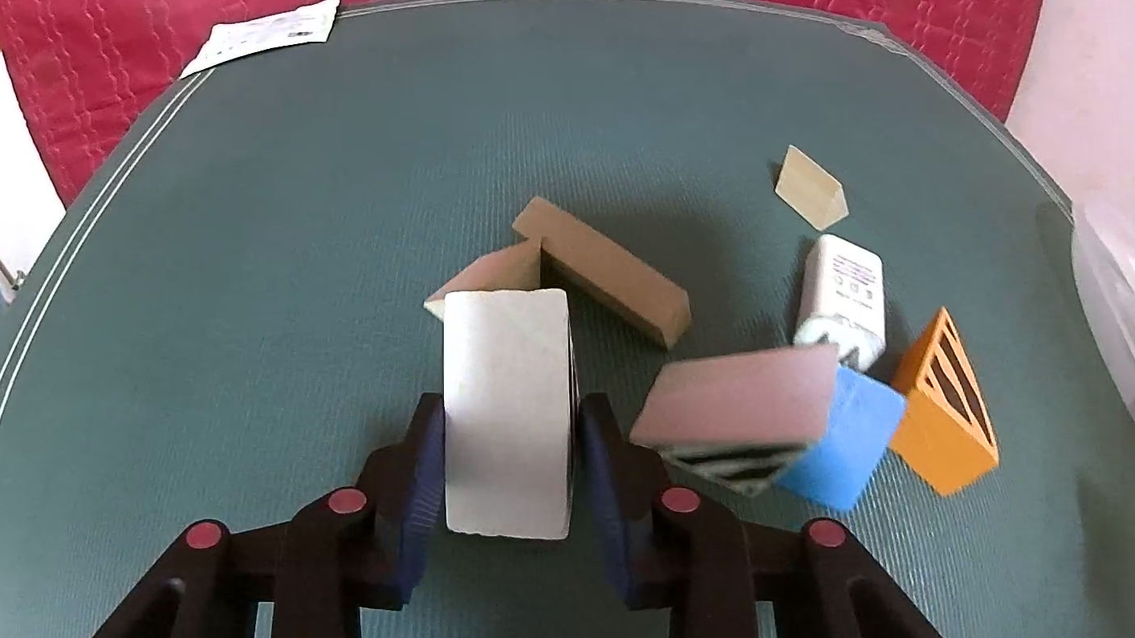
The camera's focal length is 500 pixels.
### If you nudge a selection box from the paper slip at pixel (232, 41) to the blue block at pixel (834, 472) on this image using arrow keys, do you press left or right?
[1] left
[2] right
[2] right

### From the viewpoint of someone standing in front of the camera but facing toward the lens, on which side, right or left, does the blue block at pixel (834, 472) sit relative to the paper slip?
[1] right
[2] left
[2] left

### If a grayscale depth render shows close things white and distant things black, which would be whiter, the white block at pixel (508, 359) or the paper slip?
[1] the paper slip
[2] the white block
[2] the white block

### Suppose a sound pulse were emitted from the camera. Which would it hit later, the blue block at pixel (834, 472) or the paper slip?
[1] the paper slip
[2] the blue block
[1] the paper slip

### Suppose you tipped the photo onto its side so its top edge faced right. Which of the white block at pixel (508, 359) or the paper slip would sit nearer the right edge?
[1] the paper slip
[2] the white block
[1] the paper slip

